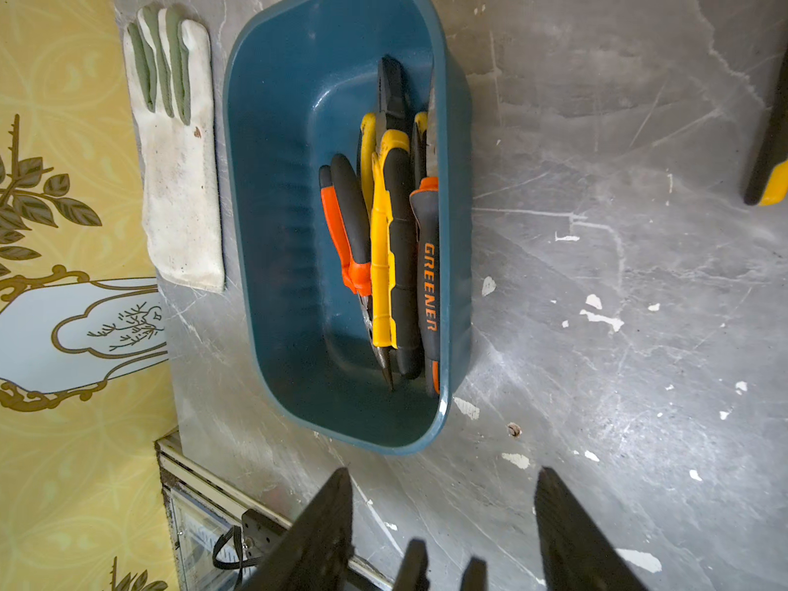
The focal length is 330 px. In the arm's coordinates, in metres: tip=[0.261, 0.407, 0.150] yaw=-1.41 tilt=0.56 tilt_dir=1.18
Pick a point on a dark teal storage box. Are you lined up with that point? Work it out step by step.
Dark teal storage box: at (272, 215)
Going straight down, the gripper lands at: (438, 486)
Error right in the picture ≈ -0.190 m
Error up in the picture ≈ 0.077 m
Picture right, in the arm's axes = (cos(yaw), sin(yaw)) = (cos(-1.41), sin(-1.41)) = (0.160, -0.987)
Picture up, in the arm's axes = (-sin(yaw), cos(yaw)) = (0.987, 0.160)
Move = error right × picture right + error up × picture up = -0.190 × (0.160, -0.987) + 0.077 × (0.987, 0.160) = (0.046, 0.200) m
Target = tip + move = (0.261, 0.407) + (0.046, 0.200) = (0.307, 0.607) m
Distance to move = √(0.046² + 0.200²) = 0.205 m
Lined up (within 0.02 m)? 0.205 ≥ 0.02, so no
